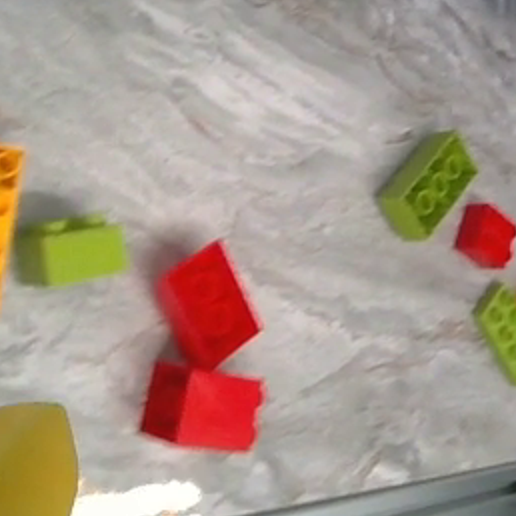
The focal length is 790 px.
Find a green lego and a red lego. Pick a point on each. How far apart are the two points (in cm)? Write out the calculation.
Green lego: pixel (439, 171), depth ≈ 45.5 cm
Red lego: pixel (203, 299), depth ≈ 34.4 cm
Gap in the image plane ≈ 12.8 cm
Depth gap = 45.5 − 34.4 = 11.1 cm
Straight-line distance = √(gap in the image plane² + depth gap²) = √(12.8² + 11.1²) = 16.9 cm
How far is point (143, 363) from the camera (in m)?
0.341
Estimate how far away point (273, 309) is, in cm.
39.1
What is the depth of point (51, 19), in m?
0.326
